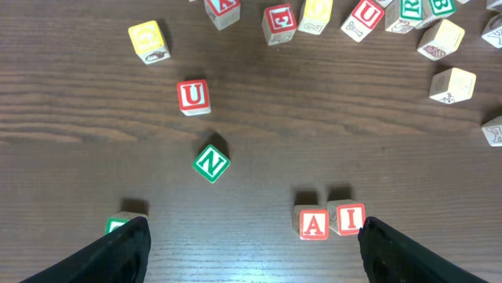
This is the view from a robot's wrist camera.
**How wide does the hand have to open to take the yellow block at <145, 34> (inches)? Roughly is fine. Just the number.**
1

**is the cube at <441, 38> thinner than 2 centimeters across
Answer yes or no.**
no

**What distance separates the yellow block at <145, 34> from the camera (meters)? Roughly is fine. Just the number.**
0.26

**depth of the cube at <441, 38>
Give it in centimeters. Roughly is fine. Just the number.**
29

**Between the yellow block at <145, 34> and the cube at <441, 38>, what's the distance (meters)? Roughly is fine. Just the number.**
0.33

